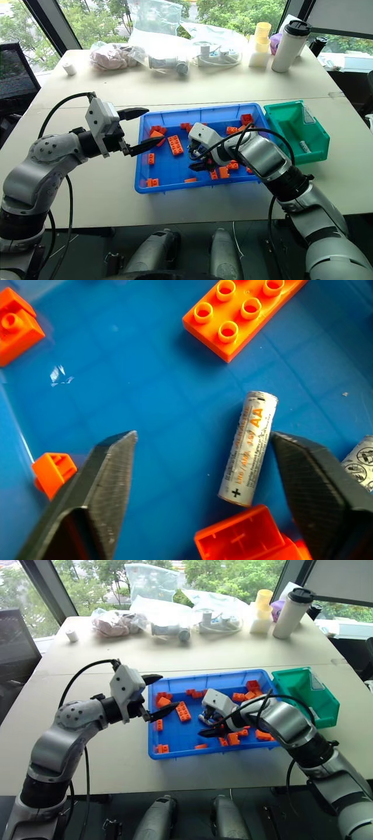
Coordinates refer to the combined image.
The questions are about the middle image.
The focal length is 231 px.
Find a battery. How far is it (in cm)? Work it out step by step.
Pixel: (248, 448)
Opposite edges: (233, 503), (263, 392)
Span in the image = √((263 - 233)² + (503 - 392)²) = 115 px
Actual span ≈ 4.8 cm
Distance from the camera = focal length × actual span / span in the image = 231 × 4.8 / 115 = 9.6 cm
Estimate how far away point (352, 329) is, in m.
0.111
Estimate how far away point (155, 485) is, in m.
0.108
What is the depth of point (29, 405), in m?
0.126
